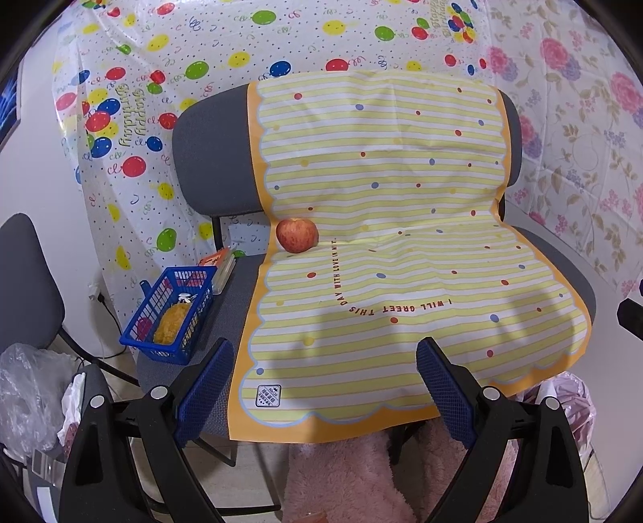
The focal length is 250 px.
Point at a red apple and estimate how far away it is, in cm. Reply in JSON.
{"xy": [297, 235], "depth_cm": 46.3}
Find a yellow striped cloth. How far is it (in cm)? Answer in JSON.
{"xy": [396, 164], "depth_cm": 43.7}
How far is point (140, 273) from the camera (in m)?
0.39
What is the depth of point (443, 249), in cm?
43.1
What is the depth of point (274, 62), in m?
0.38
